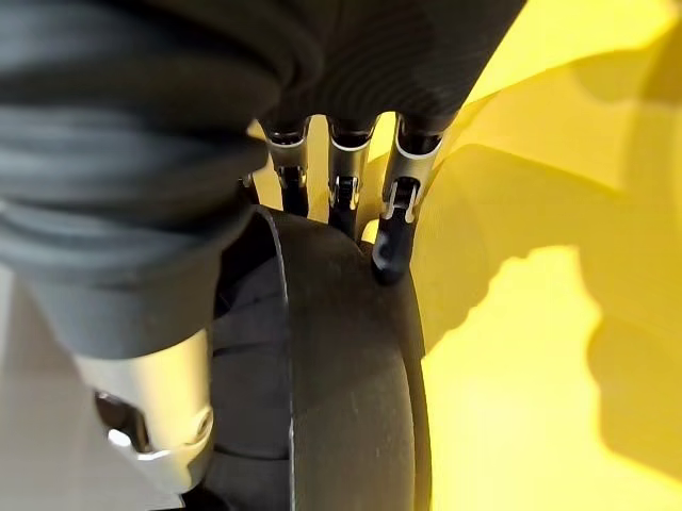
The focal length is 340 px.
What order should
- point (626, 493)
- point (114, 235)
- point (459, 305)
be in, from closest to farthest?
point (114, 235), point (626, 493), point (459, 305)

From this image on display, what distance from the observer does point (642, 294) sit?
4.39 inches

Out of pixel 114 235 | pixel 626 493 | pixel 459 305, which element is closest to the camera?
pixel 114 235

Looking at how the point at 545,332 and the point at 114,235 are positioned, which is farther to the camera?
the point at 545,332

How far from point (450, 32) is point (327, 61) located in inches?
0.91

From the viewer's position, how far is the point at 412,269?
0.177 metres

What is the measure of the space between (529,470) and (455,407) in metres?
0.034

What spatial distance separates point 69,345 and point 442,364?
0.144m

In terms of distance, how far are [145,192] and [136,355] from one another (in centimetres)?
3.4

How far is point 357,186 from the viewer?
0.153 metres

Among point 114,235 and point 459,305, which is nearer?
point 114,235

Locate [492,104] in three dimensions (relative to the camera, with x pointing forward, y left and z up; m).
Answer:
(0.159, -0.079, 0.078)

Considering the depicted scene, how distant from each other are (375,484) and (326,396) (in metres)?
0.036

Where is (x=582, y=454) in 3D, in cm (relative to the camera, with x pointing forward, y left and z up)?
(11.8, -9.0, -6.4)

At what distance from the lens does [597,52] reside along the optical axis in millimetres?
129

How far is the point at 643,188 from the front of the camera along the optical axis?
115mm

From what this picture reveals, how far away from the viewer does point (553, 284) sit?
0.431 feet

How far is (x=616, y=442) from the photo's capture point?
111 mm

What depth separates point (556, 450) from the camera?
0.123 metres

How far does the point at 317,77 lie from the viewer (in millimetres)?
65

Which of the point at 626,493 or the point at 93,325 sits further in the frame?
the point at 626,493

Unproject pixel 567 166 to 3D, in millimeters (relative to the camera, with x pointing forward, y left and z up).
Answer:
(133, -96, 41)

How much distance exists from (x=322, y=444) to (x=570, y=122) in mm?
154
